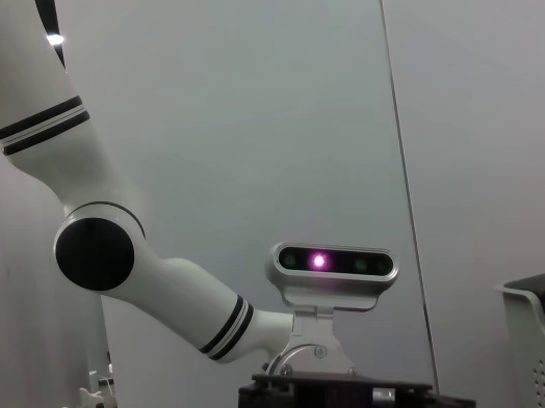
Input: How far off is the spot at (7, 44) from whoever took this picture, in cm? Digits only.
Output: 44.3
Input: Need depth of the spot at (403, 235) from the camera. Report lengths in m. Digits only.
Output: 0.767
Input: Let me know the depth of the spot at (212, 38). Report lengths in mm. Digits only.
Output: 759
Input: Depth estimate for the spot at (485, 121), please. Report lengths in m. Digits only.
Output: 0.773
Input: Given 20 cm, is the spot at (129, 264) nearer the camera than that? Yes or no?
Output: No
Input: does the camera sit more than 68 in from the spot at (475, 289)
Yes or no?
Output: No
